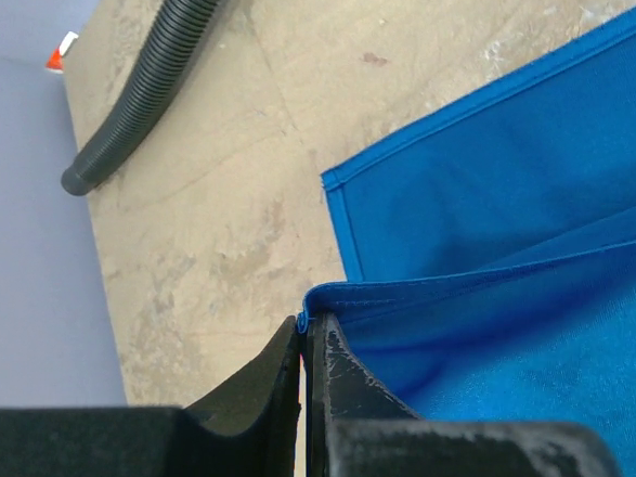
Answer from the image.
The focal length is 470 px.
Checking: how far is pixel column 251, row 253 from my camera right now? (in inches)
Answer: around 9.9 in
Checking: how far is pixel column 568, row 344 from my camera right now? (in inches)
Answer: around 5.9 in
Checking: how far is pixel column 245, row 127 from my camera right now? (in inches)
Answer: around 9.9 in
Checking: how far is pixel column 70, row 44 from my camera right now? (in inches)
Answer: around 15.9 in
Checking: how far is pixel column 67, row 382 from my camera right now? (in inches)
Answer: around 14.6 in
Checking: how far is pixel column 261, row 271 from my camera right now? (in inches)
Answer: around 9.7 in
